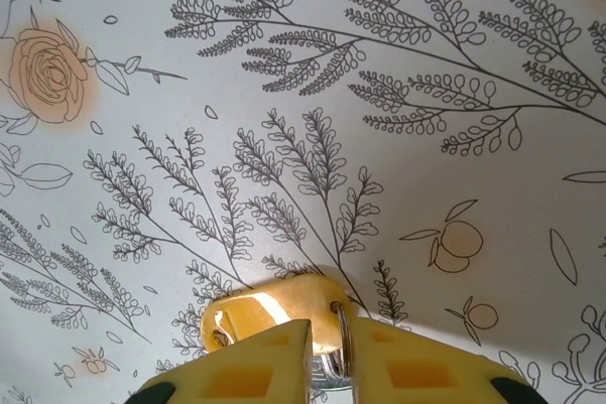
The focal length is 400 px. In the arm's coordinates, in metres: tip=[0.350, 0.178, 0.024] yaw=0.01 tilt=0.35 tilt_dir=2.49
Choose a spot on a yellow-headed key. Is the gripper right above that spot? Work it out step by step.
Yellow-headed key: pixel (272, 312)
Where the gripper would land: (341, 312)
Offset right in the image ≈ -0.019 m
Offset up in the image ≈ -0.003 m
Image right, in the arm's axes = (cos(yaw), sin(yaw)) = (cos(0.01), sin(0.01)) = (1.000, 0.010)
Image up, in the arm's axes = (-sin(yaw), cos(yaw)) = (-0.010, 1.000)
Move = offset right × image right + offset up × image up = -0.019 × (1.000, 0.010) + (-0.003) × (-0.010, 1.000) = (-0.019, -0.003) m
Goal = tip + move = (0.350, 0.178) + (-0.019, -0.003) = (0.331, 0.175) m
Distance to move = √((-0.019)² + (-0.003)²) = 0.019 m
Lined up (within 0.02 m)? 0.019 < 0.02, so yes
